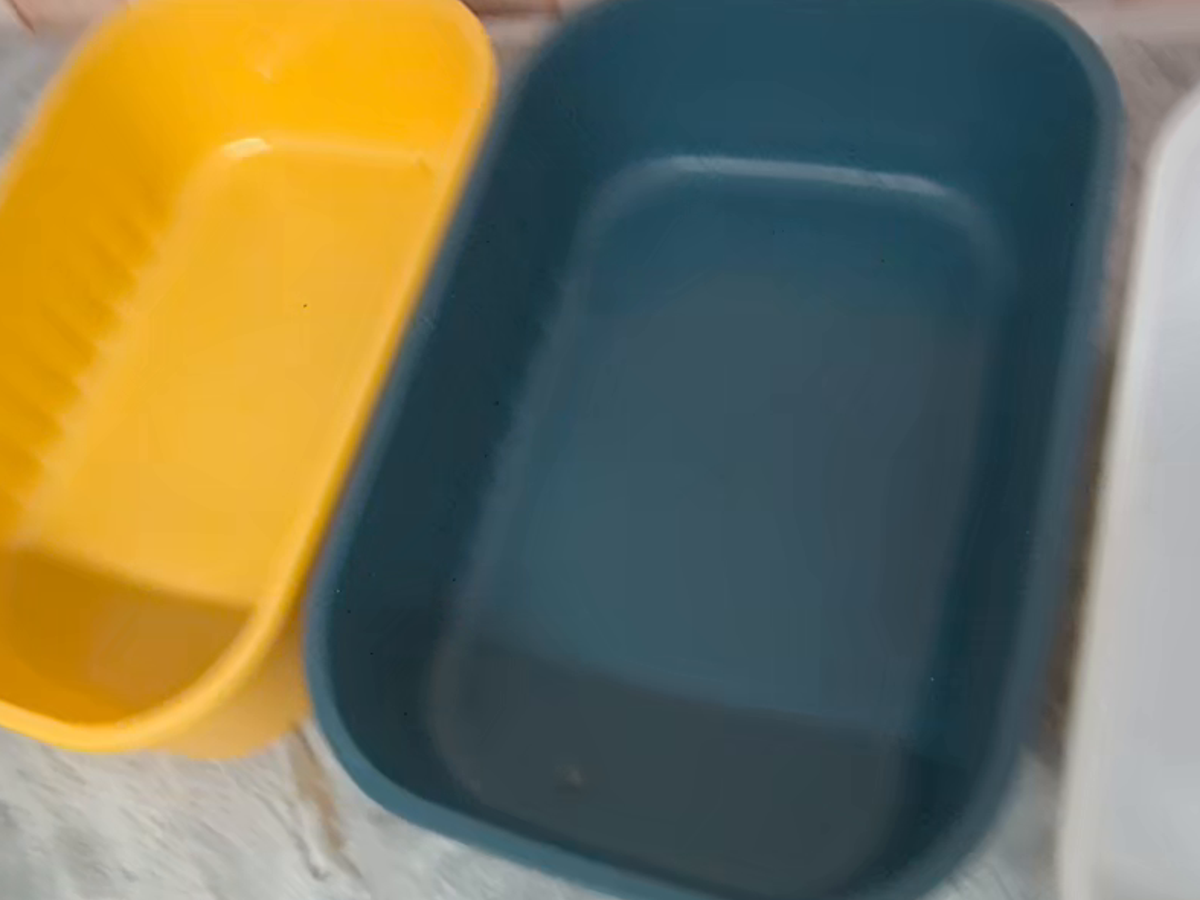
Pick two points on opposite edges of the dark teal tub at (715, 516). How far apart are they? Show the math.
True span ≈ 17.2 cm
Opposite edges: (417, 310), (1080, 532)
Apparent span = √((1080 - 417)² + (532 - 310)²) = 699 px
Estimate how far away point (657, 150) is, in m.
0.348
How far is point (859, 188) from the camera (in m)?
0.334
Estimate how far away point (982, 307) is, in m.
0.309
